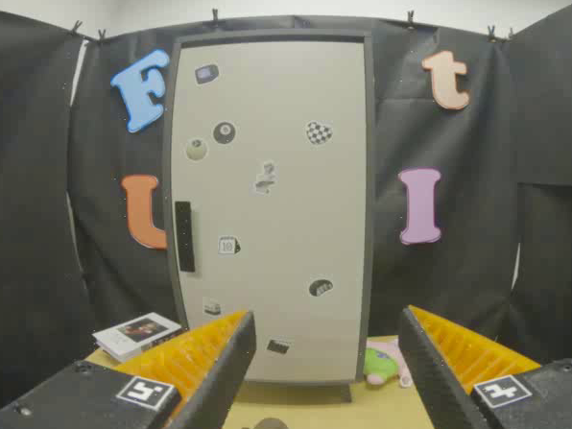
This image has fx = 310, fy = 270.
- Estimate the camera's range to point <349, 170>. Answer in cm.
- Point <349, 170> sits about 54.8 centimeters away.
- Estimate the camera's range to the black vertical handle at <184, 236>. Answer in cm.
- The black vertical handle at <184, 236> sits about 57.8 centimeters away.
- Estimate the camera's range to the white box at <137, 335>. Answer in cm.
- The white box at <137, 335> sits about 79.6 centimeters away.
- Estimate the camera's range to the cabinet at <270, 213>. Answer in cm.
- The cabinet at <270, 213> sits about 56.8 centimeters away.
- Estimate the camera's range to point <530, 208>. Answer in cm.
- Point <530, 208> sits about 101.9 centimeters away.
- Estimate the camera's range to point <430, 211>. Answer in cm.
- Point <430, 211> sits about 113.2 centimeters away.
